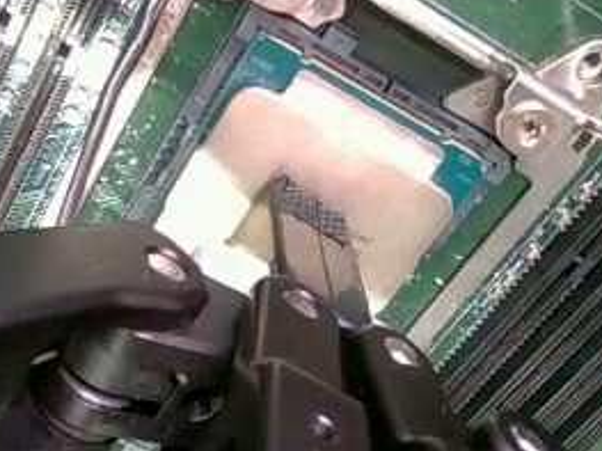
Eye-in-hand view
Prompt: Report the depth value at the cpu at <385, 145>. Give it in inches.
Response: 5.9

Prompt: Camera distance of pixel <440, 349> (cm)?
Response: 17.7

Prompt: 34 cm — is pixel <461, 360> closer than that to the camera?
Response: yes

